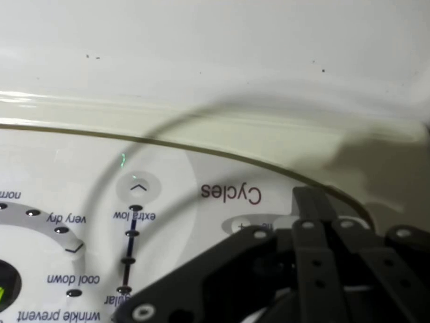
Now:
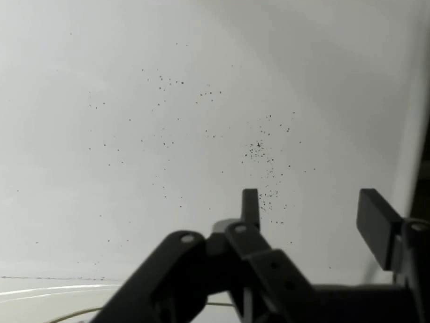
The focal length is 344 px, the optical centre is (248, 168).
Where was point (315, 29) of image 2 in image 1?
out of view
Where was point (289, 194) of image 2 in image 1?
out of view
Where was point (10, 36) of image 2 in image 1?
out of view
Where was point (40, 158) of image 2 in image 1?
out of view
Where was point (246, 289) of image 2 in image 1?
on the gripper
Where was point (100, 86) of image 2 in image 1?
out of view
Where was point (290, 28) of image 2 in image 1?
out of view
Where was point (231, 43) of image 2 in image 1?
out of view
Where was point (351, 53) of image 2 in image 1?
out of view
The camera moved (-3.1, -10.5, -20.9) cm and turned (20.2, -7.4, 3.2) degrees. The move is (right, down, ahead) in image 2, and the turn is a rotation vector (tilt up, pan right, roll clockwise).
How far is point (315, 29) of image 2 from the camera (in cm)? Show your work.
Match in image 1: out of view, so can't triangulate
Depth ≈ 31.8 cm
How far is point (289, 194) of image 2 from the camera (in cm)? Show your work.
Match in image 1: out of view, so can't triangulate
Depth ≈ 37.5 cm
